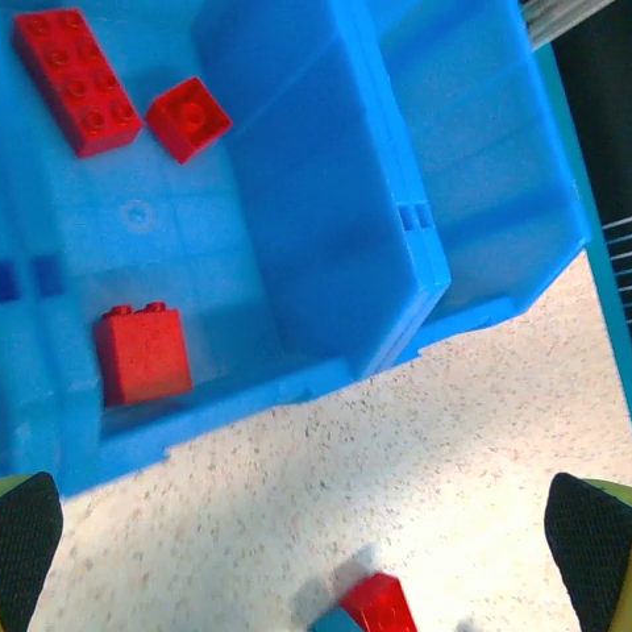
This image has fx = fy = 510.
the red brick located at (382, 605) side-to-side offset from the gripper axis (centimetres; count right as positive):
4.4
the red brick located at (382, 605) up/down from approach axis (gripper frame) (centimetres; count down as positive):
19.8
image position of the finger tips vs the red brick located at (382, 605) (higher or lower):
higher
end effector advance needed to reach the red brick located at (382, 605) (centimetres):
11.1
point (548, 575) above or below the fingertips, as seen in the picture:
below
